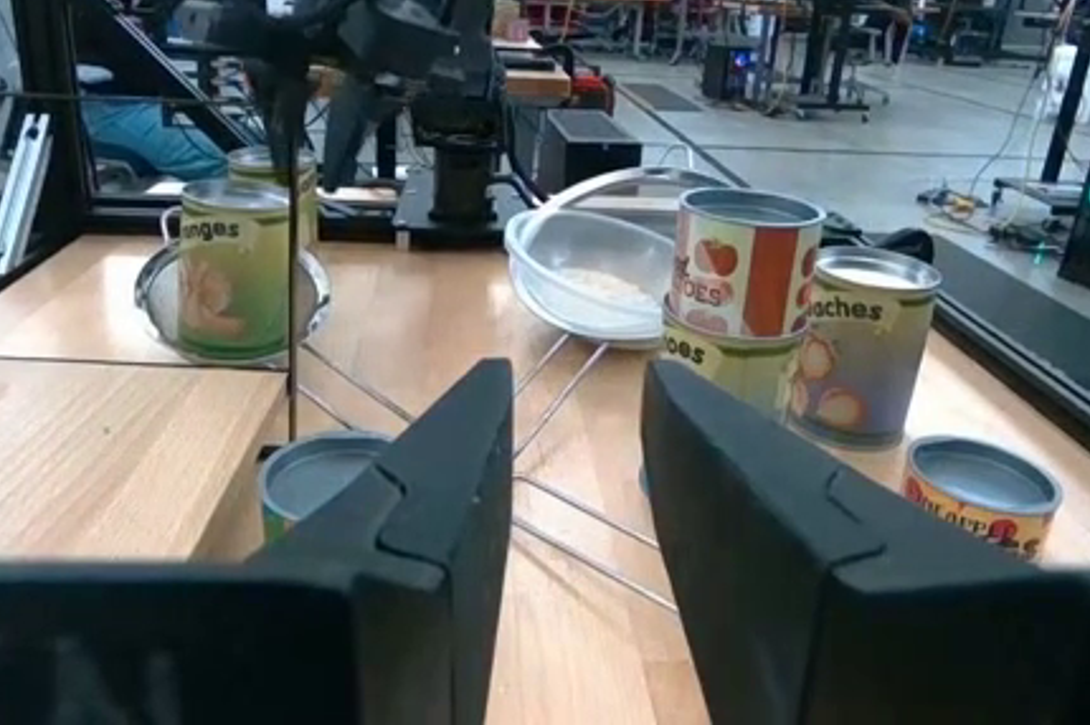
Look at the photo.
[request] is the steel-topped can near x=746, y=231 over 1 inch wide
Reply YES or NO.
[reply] YES
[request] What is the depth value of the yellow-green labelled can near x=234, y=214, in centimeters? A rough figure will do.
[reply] 45 centimeters
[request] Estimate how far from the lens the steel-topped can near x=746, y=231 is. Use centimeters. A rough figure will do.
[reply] 35 centimeters
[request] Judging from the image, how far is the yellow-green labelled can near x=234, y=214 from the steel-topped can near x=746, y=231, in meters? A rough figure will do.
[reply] 0.27 meters
